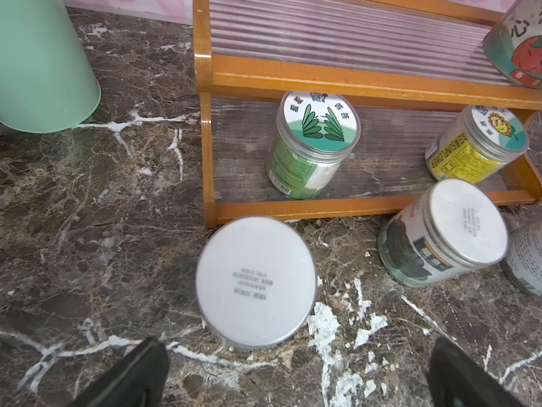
Question: How far does the TCP still need to travel forward to reach the level of the plain white lid at (257,243)?
Answer: 10.1 centimeters or so.

Question: aim check on the leaf jar at (319,128), tolerance 1 centimeter
Answer: nope

Question: Where is the sunflower jar at (482,141) left-right relative to the gripper fingers, and how far?
Answer: Best guess: 21.9 centimeters to the right.

Question: how far is the plain white lid at (257,243) off the gripper centerline, left or right?
Answer: 2.8 centimeters to the left.

Question: How far must the end effector move forward until its tips are level with the sunflower jar at (482,141)?
Answer: 25.0 centimeters.

